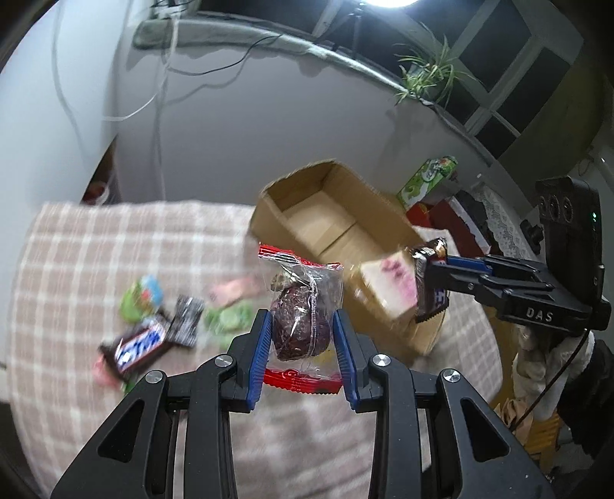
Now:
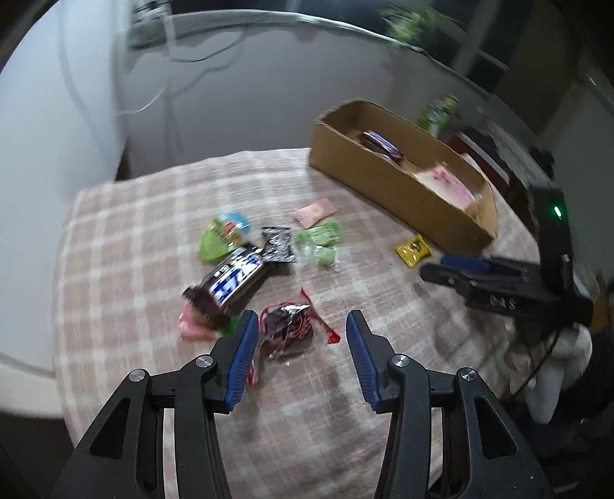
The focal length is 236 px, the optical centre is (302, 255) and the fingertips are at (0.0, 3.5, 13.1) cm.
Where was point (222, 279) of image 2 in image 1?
[127, 346]
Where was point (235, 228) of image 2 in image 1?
[148, 300]
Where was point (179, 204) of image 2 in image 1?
[116, 251]
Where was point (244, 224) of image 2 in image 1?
[156, 297]
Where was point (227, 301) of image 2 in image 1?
[127, 368]
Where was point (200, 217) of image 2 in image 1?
[129, 270]
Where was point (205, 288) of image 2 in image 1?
[112, 351]
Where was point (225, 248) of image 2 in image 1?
[139, 314]
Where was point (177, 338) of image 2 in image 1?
[93, 378]
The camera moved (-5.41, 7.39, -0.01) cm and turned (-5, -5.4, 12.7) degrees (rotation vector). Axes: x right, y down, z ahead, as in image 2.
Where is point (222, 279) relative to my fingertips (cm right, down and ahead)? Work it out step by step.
Same point in image 1: (127, 346)
Lens distortion: too large to triangulate
Depth by eye ≈ 16.3 cm
Right of the camera ≈ -5.8 cm
Down from the camera ≈ 1.7 cm
Offset = (right, down, depth) − fingertips = (-5.8, 1.7, 16.3) − (0.0, 3.5, 13.1) = (-5.8, -1.8, 3.2) cm
If I closed now, would that point be between the fingertips? no
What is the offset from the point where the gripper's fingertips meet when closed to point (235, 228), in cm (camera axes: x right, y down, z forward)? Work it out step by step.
Same point in image 1: (148, 300)
Lens distortion: too large to triangulate
Depth by eye ≈ 19.7 cm
Right of the camera ≈ -5.8 cm
Down from the camera ≈ -2.2 cm
Offset = (right, down, depth) − fingertips = (-5.8, -2.2, 19.7) − (0.0, 3.5, 13.1) = (-5.8, -5.7, 6.6) cm
If I closed now, would that point be between the fingertips? no
